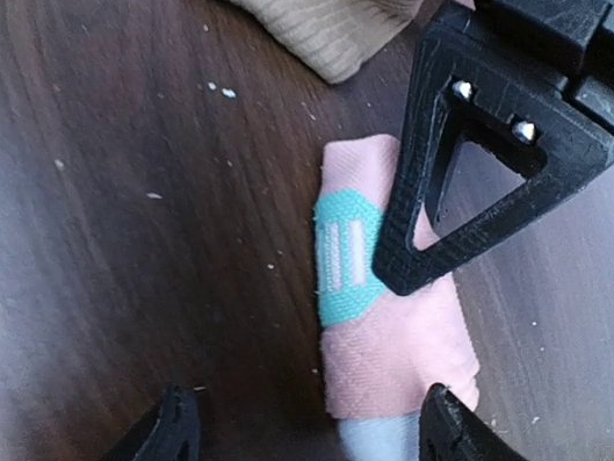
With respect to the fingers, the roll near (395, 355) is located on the right.
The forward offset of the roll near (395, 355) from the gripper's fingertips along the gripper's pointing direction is 1.8 cm.
